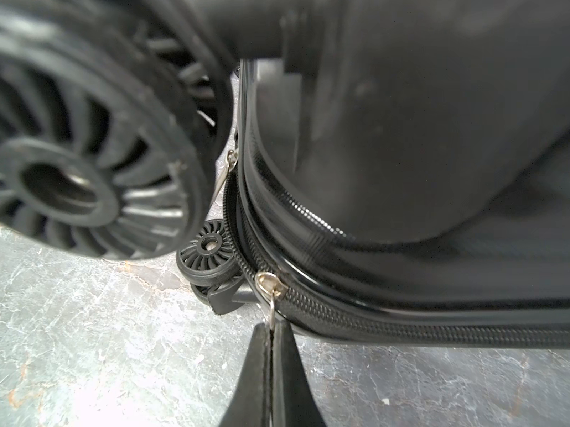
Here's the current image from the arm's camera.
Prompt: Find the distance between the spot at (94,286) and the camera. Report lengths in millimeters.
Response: approximately 204 millimeters

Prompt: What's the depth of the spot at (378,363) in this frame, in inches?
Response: approximately 7.0 inches

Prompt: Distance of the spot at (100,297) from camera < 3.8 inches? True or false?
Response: false

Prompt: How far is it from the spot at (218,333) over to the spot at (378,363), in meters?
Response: approximately 0.121 meters

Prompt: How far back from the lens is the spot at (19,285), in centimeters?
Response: approximately 20.3 centimeters

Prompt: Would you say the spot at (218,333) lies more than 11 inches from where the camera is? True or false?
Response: false

